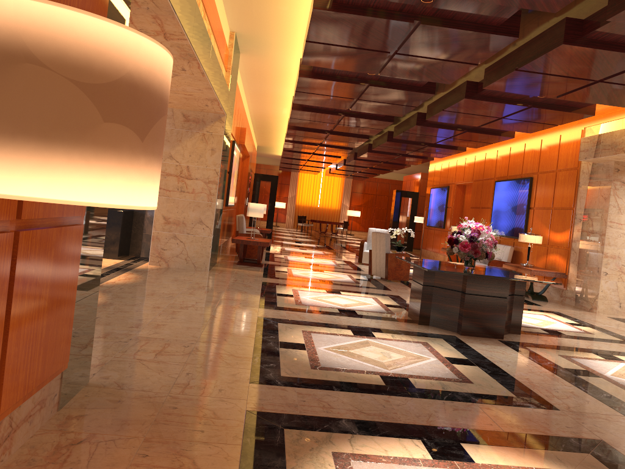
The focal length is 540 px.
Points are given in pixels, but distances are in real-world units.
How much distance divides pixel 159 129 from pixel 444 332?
619cm

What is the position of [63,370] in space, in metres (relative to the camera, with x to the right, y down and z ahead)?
(-1.35, 0.86, 2.93)

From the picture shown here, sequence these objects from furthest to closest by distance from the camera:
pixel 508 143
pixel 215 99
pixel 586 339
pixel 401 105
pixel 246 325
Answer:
1. pixel 508 143
2. pixel 401 105
3. pixel 215 99
4. pixel 586 339
5. pixel 246 325

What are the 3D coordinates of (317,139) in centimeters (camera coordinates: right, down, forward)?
(13, -210, 1548)

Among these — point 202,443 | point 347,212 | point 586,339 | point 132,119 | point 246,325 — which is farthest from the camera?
point 347,212

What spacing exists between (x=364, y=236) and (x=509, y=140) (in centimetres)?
1945

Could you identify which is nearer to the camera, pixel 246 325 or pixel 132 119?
pixel 132 119

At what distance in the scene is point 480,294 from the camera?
6.34 meters

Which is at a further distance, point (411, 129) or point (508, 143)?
point (508, 143)

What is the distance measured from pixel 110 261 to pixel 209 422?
689cm

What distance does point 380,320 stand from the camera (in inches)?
262

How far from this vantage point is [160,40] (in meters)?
5.26

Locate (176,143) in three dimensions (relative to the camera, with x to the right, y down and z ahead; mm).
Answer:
(-2355, -1191, 9337)

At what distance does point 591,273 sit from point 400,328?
17.9 ft

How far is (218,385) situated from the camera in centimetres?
369

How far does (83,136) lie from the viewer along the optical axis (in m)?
0.54

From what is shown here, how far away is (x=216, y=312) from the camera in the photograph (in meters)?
6.04

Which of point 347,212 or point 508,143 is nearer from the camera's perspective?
point 508,143

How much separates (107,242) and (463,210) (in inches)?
469

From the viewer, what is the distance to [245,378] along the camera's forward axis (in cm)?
390

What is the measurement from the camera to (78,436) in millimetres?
2714

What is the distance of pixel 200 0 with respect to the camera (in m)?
6.06

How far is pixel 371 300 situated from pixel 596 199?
4.99 meters
